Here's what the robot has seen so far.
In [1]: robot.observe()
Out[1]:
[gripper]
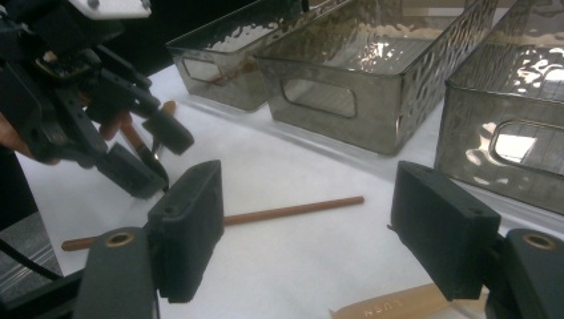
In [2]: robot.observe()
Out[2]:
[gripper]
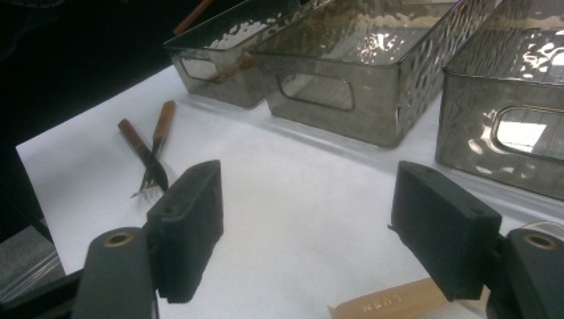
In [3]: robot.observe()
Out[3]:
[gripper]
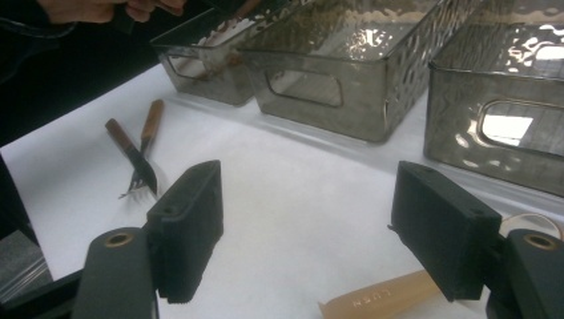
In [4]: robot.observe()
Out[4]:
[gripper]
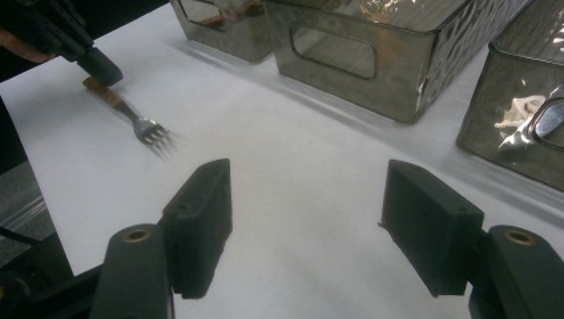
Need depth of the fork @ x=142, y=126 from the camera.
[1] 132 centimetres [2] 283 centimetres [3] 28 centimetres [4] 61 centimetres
3
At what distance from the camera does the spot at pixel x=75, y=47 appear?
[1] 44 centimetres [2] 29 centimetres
2
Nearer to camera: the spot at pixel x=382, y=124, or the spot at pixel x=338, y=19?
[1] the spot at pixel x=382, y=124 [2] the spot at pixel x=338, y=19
2
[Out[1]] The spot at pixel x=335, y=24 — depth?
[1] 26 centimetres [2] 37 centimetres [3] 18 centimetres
2
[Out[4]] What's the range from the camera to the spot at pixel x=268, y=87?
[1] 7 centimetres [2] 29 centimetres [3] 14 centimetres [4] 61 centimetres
2
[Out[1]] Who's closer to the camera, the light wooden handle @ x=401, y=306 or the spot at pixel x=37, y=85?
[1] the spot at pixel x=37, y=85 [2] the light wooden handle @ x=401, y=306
2
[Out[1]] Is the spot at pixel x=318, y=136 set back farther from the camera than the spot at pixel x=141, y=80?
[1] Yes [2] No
1
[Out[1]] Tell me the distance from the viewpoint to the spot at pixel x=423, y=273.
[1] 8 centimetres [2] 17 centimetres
2
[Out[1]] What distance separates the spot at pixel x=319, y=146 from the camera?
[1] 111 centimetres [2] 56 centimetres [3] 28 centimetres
3
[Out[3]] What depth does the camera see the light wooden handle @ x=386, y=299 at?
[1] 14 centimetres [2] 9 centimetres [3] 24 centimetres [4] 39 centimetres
1
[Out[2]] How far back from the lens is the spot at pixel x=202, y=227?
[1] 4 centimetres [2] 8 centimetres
2
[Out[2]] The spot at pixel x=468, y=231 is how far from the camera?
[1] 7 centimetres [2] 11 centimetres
1
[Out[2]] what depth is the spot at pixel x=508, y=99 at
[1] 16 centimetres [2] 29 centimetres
1
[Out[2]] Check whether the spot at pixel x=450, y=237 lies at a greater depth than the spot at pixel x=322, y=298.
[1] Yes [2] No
2
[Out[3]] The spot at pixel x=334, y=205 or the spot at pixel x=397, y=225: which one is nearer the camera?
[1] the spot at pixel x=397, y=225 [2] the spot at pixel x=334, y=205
1
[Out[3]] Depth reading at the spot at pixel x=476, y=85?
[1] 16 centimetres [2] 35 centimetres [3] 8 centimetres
1
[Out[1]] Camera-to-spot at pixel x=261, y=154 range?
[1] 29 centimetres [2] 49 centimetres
1
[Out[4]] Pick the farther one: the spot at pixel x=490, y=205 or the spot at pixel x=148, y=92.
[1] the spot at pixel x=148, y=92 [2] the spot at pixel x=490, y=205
1
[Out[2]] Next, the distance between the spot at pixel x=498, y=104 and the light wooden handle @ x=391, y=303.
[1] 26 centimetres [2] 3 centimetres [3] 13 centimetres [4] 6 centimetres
3
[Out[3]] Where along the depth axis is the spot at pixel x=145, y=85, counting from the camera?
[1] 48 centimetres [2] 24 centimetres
1
